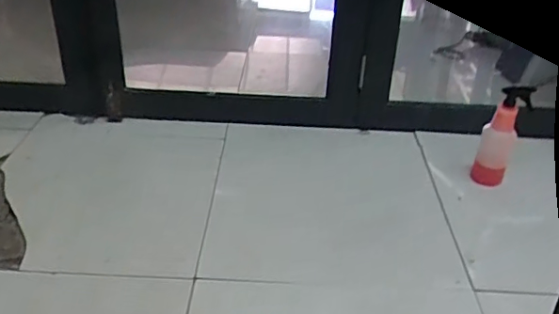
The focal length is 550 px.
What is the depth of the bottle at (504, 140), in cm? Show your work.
Edge pixels: (521, 86), (481, 185)
Real size ≈ 28.5 cm
Size in pixels = √((521 - 481)² + (185 - 86)²) = 107 px
Distance from the camera = focal length × real size / size in pixels = 550 × 28.5 / 107 = 146.5 cm
